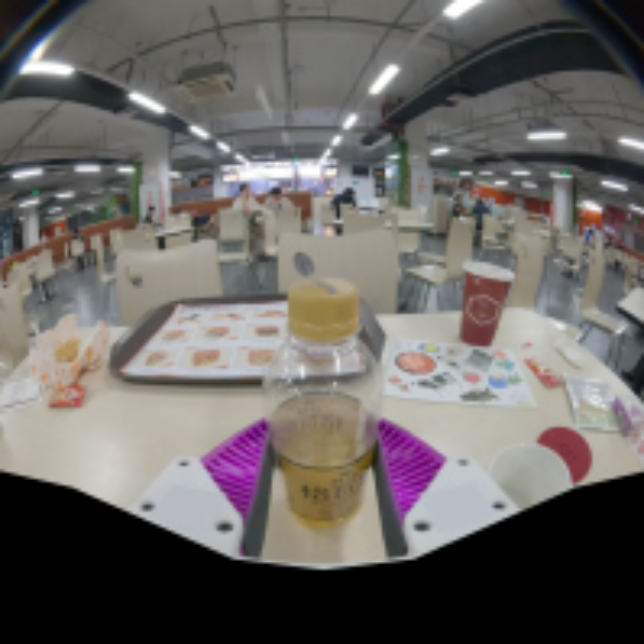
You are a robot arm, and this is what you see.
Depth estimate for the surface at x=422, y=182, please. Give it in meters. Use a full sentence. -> The camera is separated from the surface at x=422, y=182 by 5.81 meters.
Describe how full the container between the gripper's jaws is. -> It is partly full, with liquid in its lower part and empty space above.
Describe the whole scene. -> A gripper with purple ribbed fingers is around a clear bottle with a yellowish cap at a pale table in a large dining hall. On the table are a dark tray with a printed paper liner, a red cup, a colourful printed sheet and some food wrappers. Rows of pale chairs and a few people are in the background under bright ceiling lights.
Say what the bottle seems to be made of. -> Clear plastic
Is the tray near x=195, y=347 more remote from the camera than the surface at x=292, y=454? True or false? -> True.
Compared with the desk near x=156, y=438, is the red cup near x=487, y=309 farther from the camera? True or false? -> True.
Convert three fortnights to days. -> 42 days
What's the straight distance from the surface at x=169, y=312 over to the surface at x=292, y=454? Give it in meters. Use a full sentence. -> Going straight from the surface at x=169, y=312 to the surface at x=292, y=454 covers 0.54 meters.
